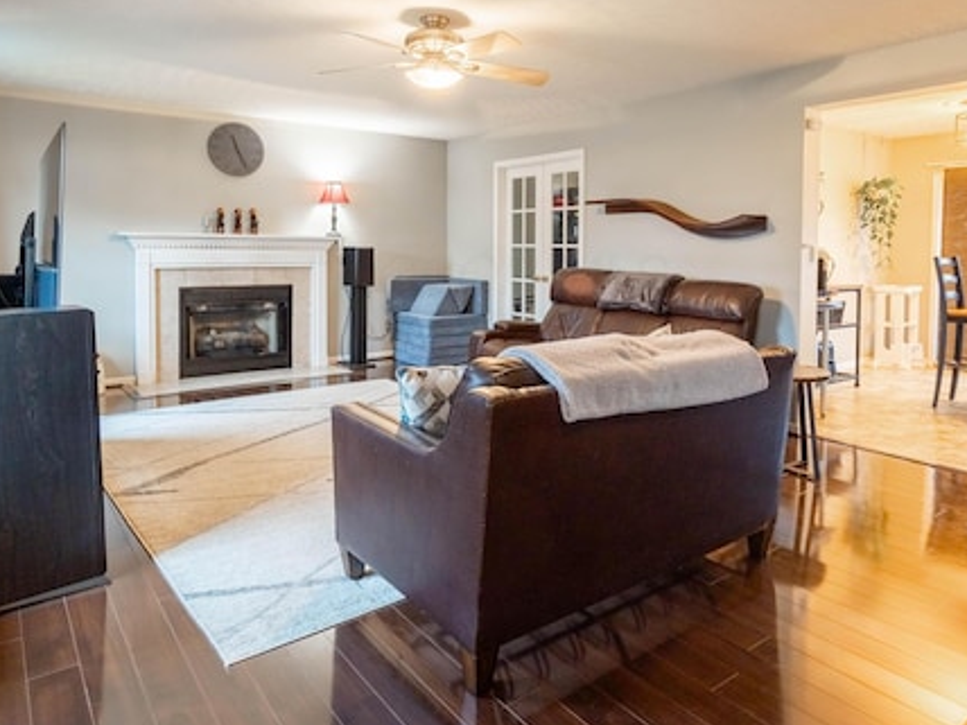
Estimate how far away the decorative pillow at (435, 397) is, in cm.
212.7
